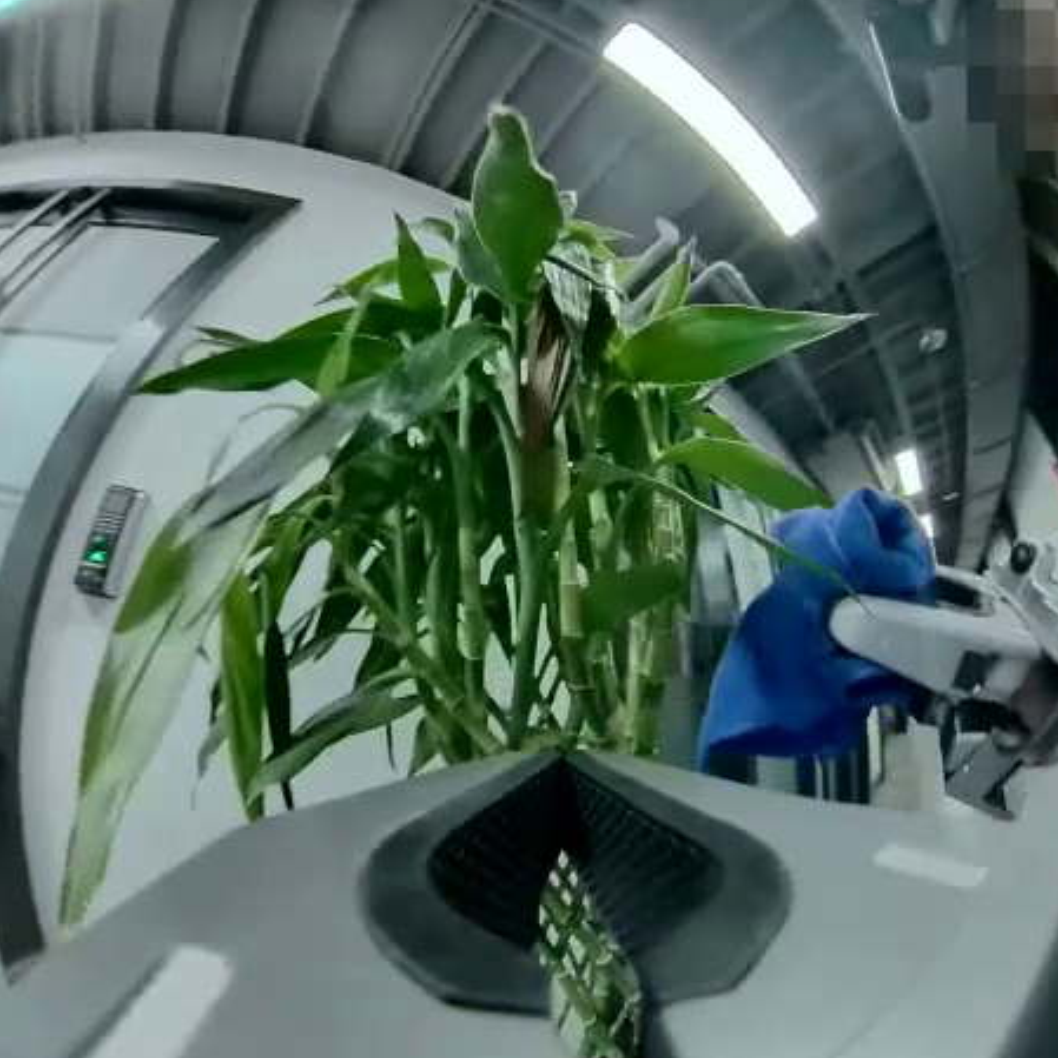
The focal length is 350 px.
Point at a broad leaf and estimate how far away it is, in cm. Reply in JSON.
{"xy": [613, 594], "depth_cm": 23.6}
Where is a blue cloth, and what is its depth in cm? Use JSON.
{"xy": [785, 691], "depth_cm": 16.4}
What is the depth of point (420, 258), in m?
0.245
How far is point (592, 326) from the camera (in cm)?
21.5
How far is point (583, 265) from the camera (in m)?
0.207
